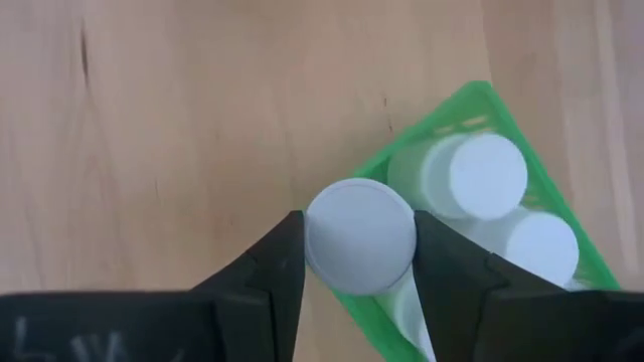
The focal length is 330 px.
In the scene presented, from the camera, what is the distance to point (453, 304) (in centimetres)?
7.4

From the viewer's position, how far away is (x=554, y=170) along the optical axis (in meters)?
0.220

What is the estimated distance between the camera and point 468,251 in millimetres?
77

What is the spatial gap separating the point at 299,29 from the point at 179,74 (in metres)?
0.075

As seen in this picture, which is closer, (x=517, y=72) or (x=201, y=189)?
(x=201, y=189)

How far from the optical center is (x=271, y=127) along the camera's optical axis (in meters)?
0.193

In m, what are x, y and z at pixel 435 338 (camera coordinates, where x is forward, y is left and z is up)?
(0.083, -0.029, -0.041)

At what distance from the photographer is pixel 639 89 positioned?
0.229 m

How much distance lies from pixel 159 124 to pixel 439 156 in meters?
0.151

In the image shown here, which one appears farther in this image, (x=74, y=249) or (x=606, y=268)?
(x=606, y=268)

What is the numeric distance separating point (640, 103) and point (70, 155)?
37.0 cm

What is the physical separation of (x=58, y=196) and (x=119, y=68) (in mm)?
78

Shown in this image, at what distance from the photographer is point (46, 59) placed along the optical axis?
0.578 ft

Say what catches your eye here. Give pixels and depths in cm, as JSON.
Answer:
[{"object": "round white cap", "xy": [360, 236], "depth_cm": 9.7}]

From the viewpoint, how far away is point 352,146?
0.200 meters

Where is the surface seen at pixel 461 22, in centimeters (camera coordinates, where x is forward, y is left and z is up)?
(20.9, -9.1, 10.2)

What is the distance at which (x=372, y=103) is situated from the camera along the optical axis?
0.202 metres

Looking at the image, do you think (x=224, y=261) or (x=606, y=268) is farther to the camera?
(x=606, y=268)
